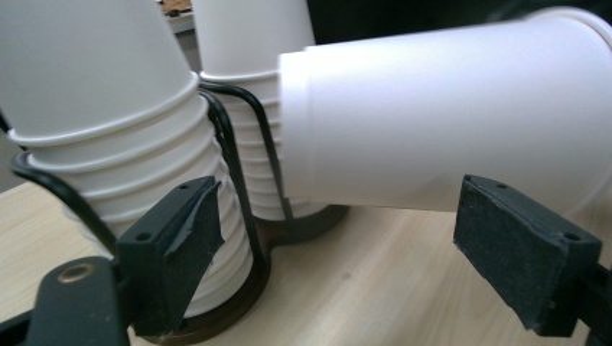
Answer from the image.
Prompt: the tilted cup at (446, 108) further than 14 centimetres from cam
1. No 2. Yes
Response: 1

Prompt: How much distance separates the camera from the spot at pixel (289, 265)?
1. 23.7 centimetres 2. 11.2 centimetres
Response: 1

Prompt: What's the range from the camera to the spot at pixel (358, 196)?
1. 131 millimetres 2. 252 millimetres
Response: 1

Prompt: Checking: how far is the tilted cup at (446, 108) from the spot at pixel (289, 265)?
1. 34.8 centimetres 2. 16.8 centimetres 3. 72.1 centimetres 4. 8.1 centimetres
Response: 2

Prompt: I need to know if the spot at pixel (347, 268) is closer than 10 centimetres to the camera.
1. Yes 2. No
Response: 2

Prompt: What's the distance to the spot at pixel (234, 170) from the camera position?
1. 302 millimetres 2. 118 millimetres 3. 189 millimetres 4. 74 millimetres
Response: 3

